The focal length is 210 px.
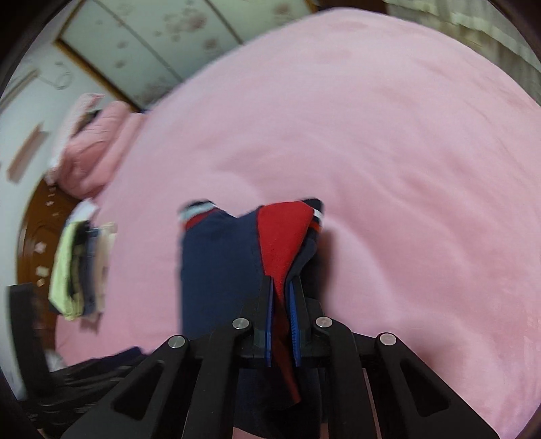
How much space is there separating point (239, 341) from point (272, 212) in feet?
0.29

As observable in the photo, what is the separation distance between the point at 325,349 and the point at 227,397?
4.0cm

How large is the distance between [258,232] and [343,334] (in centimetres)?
8.5

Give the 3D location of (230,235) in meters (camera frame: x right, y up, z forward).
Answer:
(-0.032, -0.003, 0.151)

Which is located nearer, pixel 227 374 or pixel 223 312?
pixel 227 374

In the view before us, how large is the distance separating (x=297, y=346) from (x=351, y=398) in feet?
0.11

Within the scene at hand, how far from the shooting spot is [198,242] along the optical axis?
167 mm

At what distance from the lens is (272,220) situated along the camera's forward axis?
0.14m

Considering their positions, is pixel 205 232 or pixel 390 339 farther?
pixel 205 232

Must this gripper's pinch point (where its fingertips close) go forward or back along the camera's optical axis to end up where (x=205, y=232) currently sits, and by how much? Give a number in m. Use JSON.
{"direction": "forward", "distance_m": 0.038}

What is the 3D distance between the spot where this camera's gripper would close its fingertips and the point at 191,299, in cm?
7.3

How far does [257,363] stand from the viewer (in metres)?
0.07

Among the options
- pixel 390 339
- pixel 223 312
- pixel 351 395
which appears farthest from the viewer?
pixel 223 312

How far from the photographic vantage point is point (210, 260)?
154 millimetres

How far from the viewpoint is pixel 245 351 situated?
0.224 ft

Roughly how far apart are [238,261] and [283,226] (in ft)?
0.13

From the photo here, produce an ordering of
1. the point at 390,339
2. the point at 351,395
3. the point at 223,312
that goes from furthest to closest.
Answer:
1. the point at 223,312
2. the point at 390,339
3. the point at 351,395

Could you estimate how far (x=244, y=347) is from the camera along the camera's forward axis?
70mm

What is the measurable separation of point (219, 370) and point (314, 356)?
34 millimetres

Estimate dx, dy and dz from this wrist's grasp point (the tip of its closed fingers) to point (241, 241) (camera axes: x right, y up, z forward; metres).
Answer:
(-0.024, 0.030, 0.013)

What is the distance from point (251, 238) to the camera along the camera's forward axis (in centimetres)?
13.8

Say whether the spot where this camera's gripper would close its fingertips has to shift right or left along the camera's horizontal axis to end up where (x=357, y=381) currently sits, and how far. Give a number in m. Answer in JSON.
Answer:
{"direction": "right", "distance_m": 0.024}

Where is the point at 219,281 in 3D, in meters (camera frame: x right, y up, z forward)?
(-0.040, -0.036, 0.143)

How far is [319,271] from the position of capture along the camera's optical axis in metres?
0.15

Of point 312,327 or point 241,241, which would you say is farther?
point 241,241

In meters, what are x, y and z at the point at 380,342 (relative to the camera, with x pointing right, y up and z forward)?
(0.041, -0.042, 0.064)
